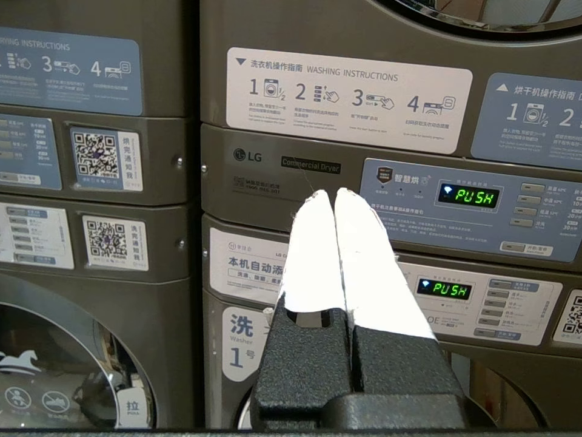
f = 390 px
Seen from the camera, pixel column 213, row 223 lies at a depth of fifty-eight centimetres.
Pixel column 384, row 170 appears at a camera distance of forty-eight centimetres.
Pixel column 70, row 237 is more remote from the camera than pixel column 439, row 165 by fifteen centimetres.
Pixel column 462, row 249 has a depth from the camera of fifty-one centimetres.
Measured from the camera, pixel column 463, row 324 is fifty-five centimetres away.
